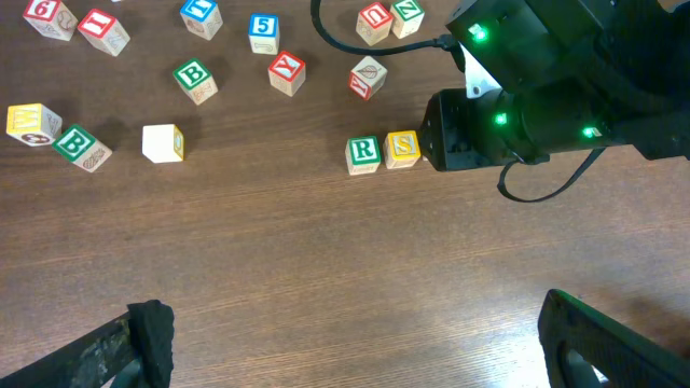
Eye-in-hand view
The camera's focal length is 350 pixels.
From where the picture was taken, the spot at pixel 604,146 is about 201mm away.
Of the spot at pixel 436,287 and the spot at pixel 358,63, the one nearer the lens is the spot at pixel 436,287.
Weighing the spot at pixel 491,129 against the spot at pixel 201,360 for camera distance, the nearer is the spot at pixel 491,129.
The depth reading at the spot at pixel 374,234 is 368mm.
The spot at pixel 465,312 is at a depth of 355mm.
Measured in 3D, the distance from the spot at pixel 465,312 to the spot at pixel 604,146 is 215mm.
